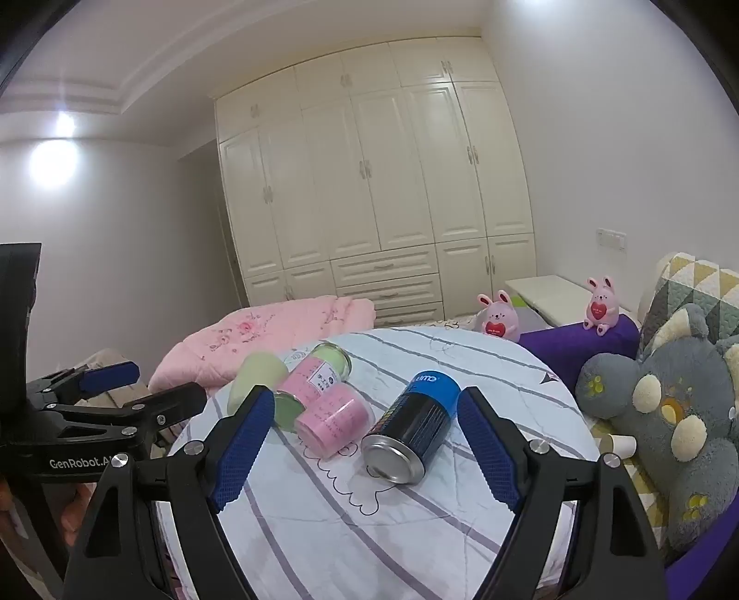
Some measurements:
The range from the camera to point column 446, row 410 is 257 millimeters.
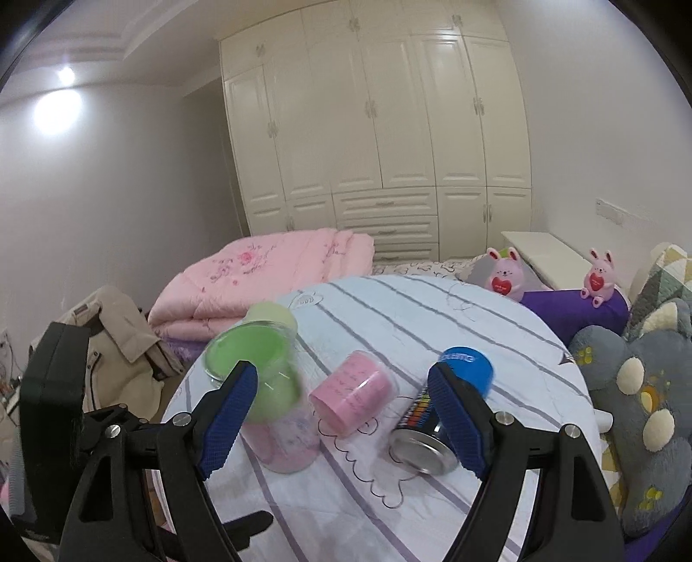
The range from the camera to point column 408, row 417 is 190 millimeters.
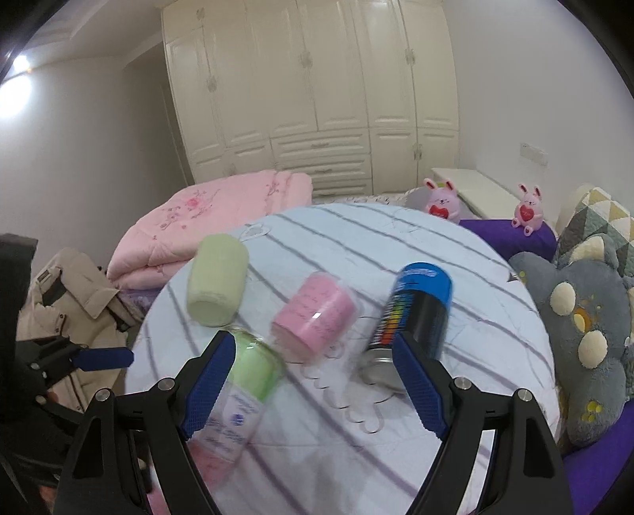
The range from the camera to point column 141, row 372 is 225 millimeters.
